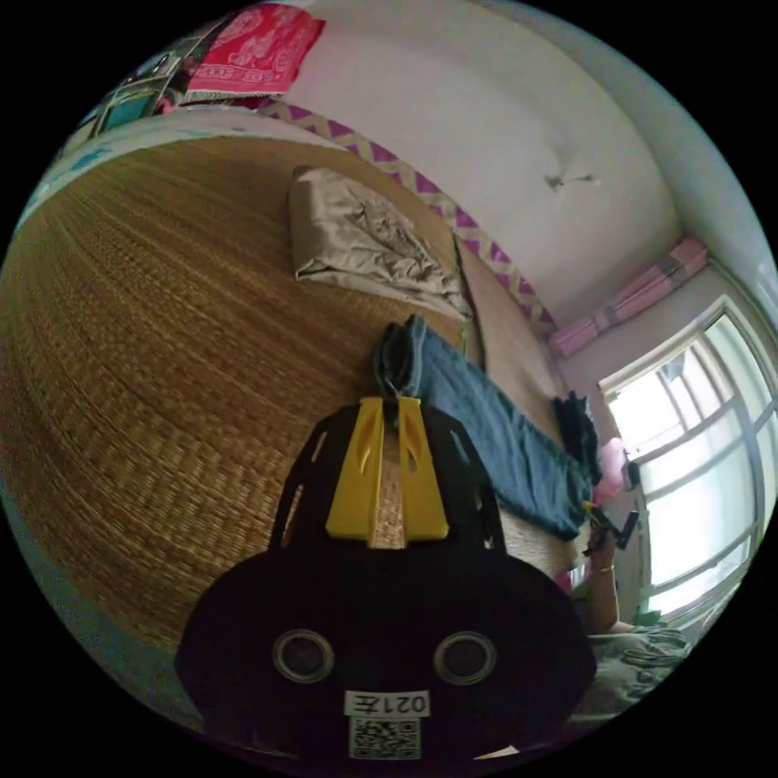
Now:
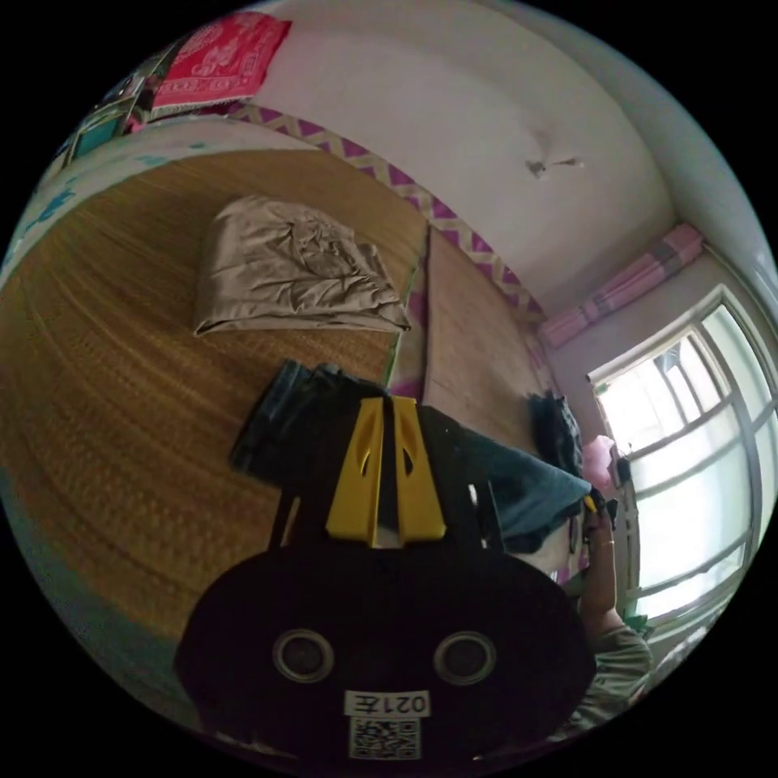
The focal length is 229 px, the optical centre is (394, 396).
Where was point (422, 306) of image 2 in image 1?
[467, 303]
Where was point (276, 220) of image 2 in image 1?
[351, 198]
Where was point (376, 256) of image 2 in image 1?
[431, 250]
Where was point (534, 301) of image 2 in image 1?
[546, 312]
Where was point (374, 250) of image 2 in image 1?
[427, 244]
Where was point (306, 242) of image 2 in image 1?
[379, 224]
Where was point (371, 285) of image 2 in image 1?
[440, 272]
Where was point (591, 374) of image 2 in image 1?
[601, 382]
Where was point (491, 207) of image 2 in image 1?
[511, 219]
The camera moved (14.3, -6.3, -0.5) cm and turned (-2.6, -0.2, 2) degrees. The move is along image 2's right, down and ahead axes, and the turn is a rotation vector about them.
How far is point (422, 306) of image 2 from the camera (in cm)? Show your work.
Same point in image 1: (467, 303)
Lens distortion: too large to triangulate
Depth ≈ 68.3 cm
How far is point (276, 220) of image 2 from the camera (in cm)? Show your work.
Same point in image 1: (351, 198)
Lens distortion: too large to triangulate
Depth ≈ 36.1 cm
